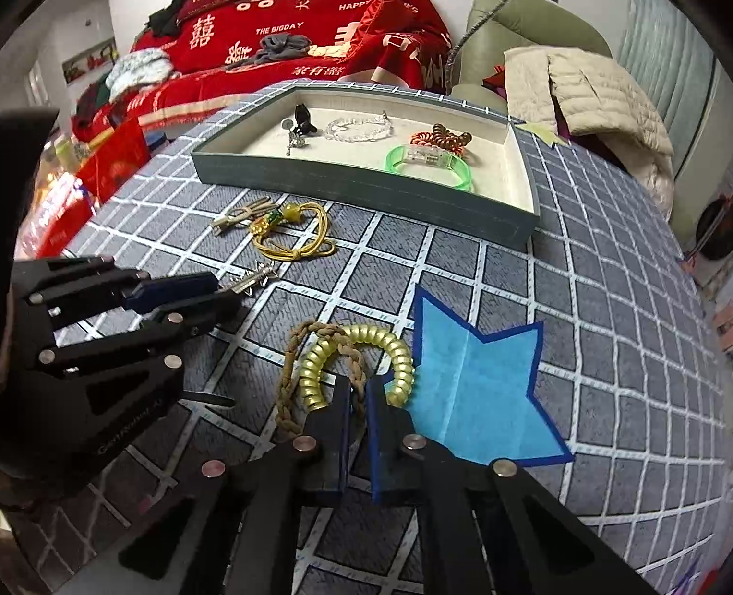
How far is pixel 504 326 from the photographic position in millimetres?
162

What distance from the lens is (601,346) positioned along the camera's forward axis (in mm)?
156

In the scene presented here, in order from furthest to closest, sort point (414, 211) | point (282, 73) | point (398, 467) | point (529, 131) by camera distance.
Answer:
point (282, 73) > point (529, 131) > point (414, 211) > point (398, 467)

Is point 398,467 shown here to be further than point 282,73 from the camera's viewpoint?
No

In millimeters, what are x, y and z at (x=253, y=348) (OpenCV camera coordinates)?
(-60, 27, 148)

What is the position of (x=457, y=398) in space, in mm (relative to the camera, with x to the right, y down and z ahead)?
(46, 50, 137)

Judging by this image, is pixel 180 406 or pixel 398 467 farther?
pixel 180 406

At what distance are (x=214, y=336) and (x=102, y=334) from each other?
9.9 cm

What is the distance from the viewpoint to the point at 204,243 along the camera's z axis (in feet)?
0.630

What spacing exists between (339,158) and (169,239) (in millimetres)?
167

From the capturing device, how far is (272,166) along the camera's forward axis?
0.675 ft

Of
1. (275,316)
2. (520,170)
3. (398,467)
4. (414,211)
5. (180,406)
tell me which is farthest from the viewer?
(520,170)

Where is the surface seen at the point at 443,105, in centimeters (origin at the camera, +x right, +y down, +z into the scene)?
(9.8, -23.9, 30.3)

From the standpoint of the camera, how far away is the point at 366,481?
0.371ft

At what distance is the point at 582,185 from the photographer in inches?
11.29

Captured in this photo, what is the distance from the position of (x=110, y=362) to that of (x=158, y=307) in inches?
1.62

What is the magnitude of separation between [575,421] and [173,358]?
8.00 inches

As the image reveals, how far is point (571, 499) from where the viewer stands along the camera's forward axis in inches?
4.01

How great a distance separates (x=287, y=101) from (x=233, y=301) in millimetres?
319

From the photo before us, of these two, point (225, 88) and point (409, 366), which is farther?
point (225, 88)

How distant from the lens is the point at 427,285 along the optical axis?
0.176 m

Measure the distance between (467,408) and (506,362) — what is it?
0.120 ft

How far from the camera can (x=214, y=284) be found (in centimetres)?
15.8
